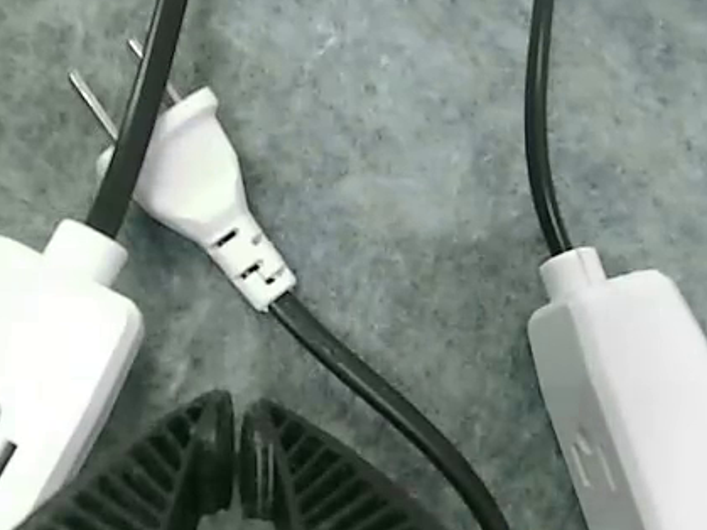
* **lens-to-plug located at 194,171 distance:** 13.1 centimetres
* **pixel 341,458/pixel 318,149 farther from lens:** pixel 318,149
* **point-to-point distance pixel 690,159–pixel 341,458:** 11.1 centimetres
